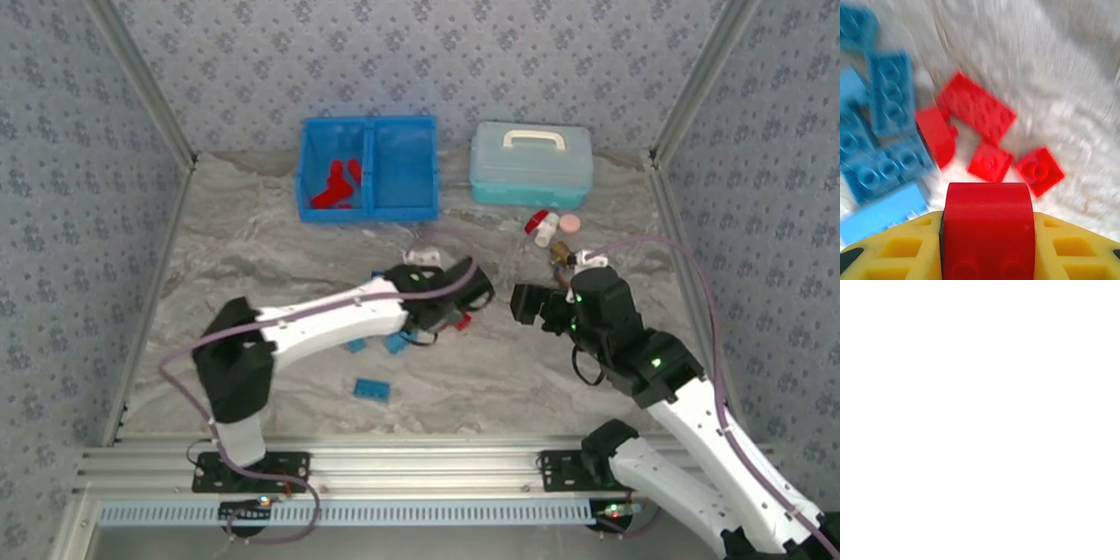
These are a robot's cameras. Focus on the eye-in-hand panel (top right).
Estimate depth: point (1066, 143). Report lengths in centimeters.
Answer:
21.5cm
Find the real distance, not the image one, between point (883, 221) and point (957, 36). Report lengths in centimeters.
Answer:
16.7cm
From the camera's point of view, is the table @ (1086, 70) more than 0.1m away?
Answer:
yes
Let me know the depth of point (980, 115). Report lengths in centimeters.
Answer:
18.9cm
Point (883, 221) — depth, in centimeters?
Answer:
16.4cm
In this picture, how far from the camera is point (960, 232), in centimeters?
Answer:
7.0cm
